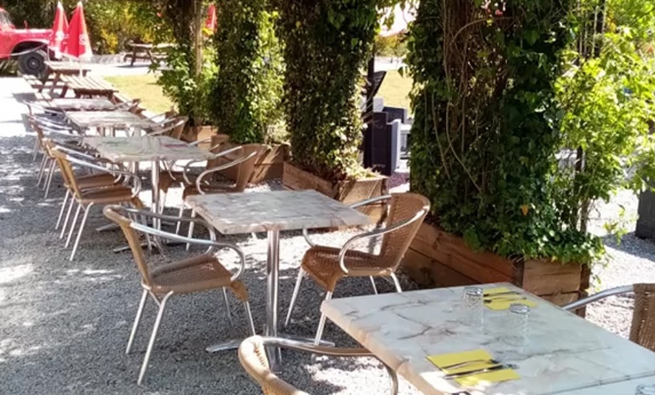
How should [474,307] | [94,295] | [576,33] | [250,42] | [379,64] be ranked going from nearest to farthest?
[474,307] → [576,33] → [94,295] → [250,42] → [379,64]

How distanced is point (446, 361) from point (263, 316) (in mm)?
2399

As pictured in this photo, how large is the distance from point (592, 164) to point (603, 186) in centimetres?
13

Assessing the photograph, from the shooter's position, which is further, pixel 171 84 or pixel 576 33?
pixel 171 84

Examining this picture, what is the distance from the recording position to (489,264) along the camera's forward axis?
398 cm

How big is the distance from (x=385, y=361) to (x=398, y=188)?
5647 mm

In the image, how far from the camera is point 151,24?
32.9 feet

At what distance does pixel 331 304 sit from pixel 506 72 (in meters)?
2.09

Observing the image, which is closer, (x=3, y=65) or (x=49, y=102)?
(x=49, y=102)

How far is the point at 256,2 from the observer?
7.47 metres

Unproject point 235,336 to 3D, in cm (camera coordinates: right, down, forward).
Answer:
(-49, 74, 376)

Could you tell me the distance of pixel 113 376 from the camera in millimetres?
3281

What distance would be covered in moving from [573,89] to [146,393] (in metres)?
2.55

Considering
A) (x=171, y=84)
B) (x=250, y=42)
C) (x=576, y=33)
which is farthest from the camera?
(x=171, y=84)

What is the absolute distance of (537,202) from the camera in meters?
3.76

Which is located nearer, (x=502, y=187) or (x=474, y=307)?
(x=474, y=307)

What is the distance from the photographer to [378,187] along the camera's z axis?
611 cm

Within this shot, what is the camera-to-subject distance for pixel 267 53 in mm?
7934

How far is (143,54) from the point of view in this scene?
22.0 m

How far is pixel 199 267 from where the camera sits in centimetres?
347

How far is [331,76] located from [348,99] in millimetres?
249

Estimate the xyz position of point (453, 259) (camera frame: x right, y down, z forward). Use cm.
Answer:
(76, 37, 428)

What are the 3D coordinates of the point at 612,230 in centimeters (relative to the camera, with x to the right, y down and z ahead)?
(155, 18, 386)
